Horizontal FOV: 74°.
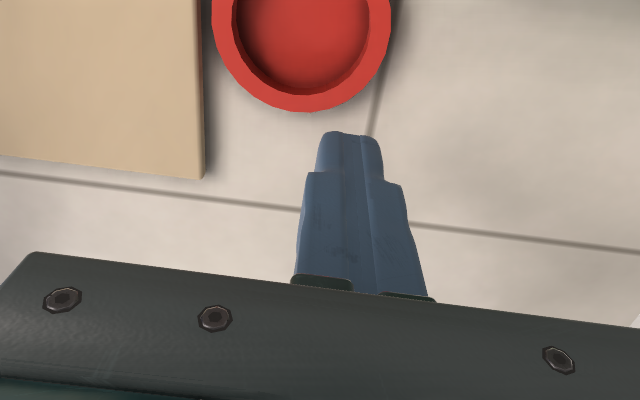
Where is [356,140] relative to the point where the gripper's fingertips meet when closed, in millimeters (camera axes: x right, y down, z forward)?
(3, -5, -10)

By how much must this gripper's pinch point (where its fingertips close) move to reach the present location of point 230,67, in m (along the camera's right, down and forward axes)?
(-0.045, -0.038, 0.019)

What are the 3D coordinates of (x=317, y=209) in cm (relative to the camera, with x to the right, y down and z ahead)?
(-0.1, 0.2, 10.6)

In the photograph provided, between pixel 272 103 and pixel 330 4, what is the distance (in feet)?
0.147

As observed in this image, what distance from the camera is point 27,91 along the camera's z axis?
0.180 m

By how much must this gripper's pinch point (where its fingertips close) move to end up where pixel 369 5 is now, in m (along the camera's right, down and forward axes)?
(0.009, -0.056, 0.004)

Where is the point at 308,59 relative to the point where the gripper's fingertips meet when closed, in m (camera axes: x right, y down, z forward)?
(-0.014, -0.043, 0.025)

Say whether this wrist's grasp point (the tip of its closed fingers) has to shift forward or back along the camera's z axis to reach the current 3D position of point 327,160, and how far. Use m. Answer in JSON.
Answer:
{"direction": "back", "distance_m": 0.024}

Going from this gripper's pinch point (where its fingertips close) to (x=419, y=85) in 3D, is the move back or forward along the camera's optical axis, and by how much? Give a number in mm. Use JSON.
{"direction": "forward", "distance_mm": 29}

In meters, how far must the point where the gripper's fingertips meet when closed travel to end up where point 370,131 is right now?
0.047

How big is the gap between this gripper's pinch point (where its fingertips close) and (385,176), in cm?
5.9

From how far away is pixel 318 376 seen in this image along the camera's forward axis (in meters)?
0.054

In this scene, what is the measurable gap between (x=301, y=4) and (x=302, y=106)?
3.9cm

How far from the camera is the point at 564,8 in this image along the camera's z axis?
16.2 centimetres

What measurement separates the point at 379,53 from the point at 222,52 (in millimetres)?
62

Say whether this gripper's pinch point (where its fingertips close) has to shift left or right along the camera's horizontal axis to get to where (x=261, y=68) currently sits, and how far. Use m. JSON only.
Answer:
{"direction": "left", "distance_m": 0.034}

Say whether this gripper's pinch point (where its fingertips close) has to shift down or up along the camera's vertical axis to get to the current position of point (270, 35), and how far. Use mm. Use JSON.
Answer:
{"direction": "up", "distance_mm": 52}

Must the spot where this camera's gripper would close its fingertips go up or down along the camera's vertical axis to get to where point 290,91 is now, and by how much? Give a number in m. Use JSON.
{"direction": "up", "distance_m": 0.031}

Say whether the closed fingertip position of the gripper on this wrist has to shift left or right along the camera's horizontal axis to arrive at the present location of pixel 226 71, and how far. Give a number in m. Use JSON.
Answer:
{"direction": "left", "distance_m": 0.049}

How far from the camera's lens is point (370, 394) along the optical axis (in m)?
0.054
